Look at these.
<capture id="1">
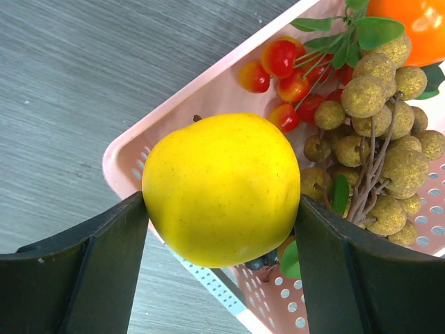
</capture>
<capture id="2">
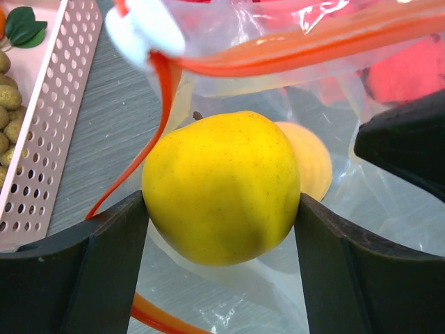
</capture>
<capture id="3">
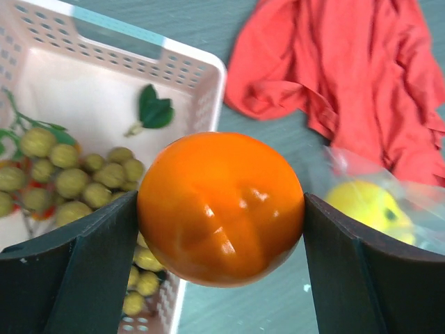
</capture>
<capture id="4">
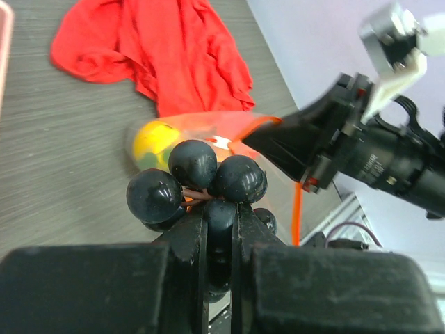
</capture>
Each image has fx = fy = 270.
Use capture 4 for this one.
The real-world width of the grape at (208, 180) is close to 2.1 cm.
